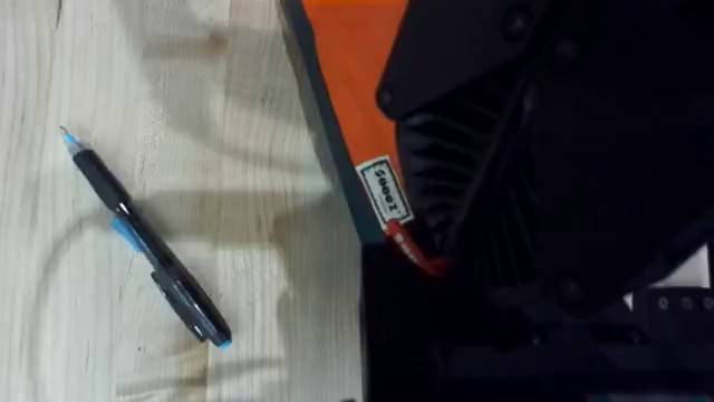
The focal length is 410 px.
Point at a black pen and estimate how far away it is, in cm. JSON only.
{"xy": [145, 237], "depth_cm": 22.0}
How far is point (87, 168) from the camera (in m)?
0.215
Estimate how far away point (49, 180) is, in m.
0.219
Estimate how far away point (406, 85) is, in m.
0.147
